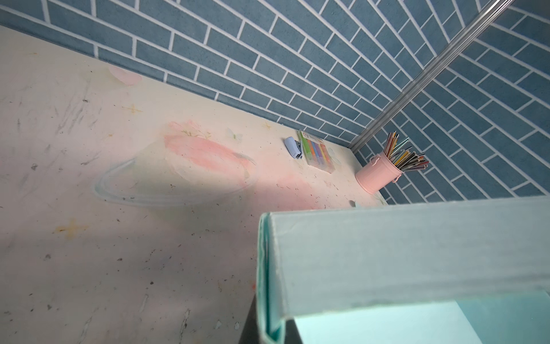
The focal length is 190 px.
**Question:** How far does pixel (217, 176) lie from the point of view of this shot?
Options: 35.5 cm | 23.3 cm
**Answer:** 35.5 cm

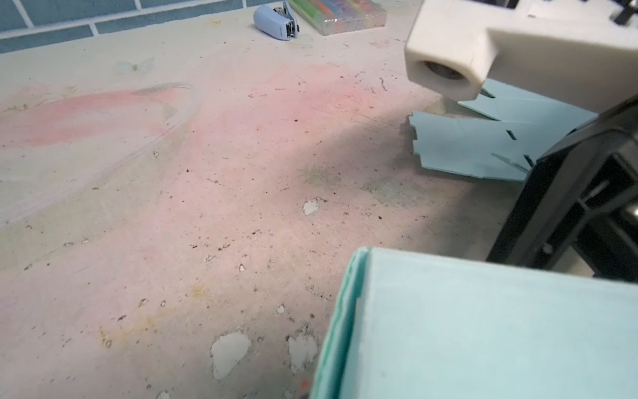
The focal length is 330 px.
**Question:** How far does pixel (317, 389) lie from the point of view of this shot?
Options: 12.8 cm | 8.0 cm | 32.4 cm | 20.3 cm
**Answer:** 8.0 cm

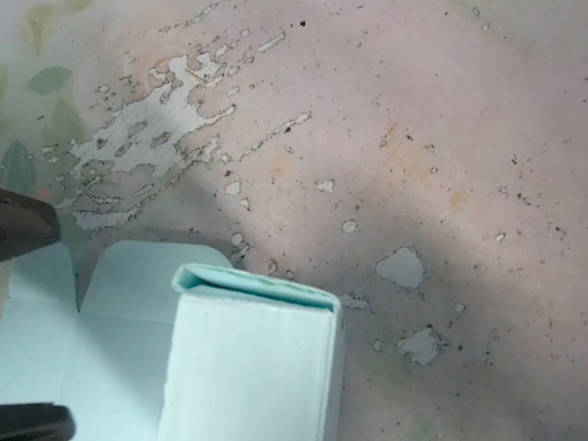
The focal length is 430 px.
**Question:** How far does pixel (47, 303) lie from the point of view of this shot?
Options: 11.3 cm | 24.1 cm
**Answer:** 24.1 cm

